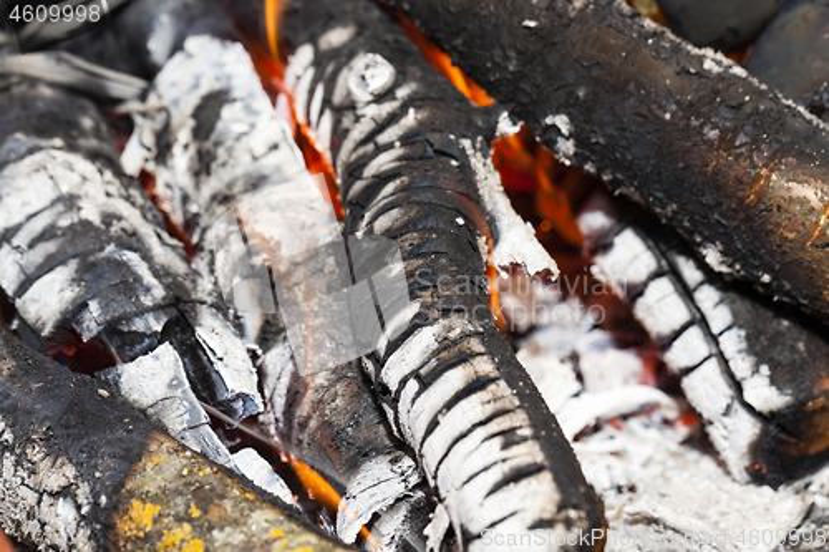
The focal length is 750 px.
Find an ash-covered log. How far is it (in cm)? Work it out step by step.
Location: (251, 224)
Edge pixels: (176, 55), (390, 547)
Span in the image = √((390 - 176)² + (547 - 55)²) = 537 px
True span ≈ 27.0 cm
Depth = focal length × true span / span in the image = 750 × 27.0 / 537 = 37.7 cm
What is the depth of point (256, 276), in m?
0.359
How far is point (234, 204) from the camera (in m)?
0.385
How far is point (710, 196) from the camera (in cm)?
33.5
